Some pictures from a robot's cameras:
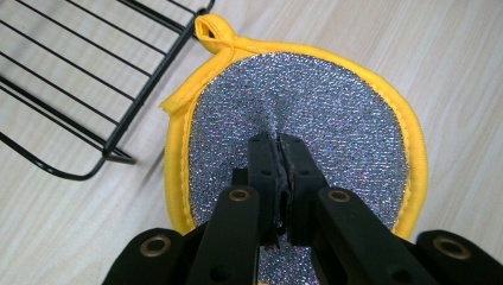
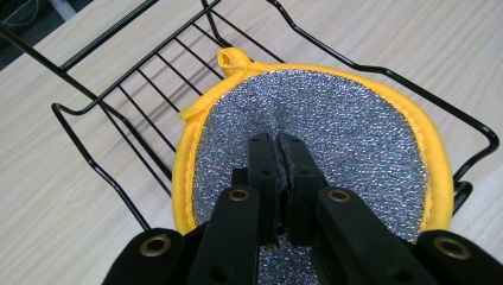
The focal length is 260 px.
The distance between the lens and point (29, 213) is 7.6 inches.
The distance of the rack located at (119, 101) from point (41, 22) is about 51.6 inches.
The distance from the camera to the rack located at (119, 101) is 8.5 inches.
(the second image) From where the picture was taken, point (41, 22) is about 44.2 inches away.
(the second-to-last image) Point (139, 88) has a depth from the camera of 7.7 inches.
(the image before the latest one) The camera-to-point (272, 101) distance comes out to 5.6 inches.
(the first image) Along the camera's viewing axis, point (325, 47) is 7.9 inches out.
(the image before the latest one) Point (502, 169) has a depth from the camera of 7.2 inches.
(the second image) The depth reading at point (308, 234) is 3.2 inches.
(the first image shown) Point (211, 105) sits 5.7 inches from the camera.
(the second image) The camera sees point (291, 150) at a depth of 4.0 inches.
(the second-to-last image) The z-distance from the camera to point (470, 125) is 7.4 inches.
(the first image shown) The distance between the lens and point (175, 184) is 5.5 inches.
